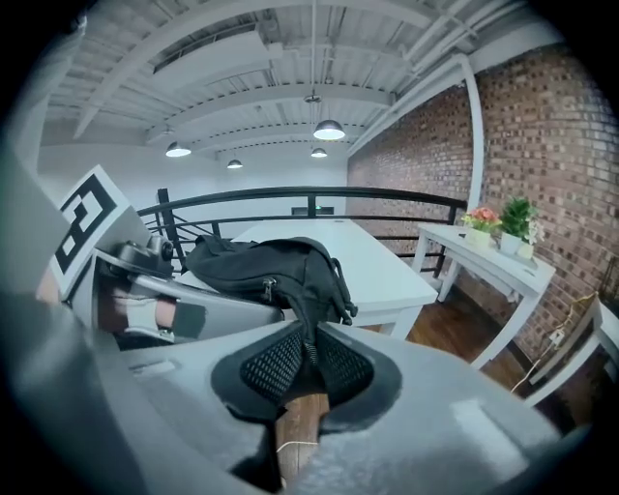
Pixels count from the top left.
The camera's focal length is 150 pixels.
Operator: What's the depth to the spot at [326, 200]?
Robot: approximately 6.33 m
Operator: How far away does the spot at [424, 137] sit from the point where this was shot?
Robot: approximately 1.48 m
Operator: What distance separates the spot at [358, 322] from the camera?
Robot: approximately 0.27 m
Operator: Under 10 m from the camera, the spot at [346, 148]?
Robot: yep
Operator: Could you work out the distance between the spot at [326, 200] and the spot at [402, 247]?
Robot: approximately 4.61 m
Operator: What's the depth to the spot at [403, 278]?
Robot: approximately 0.30 m
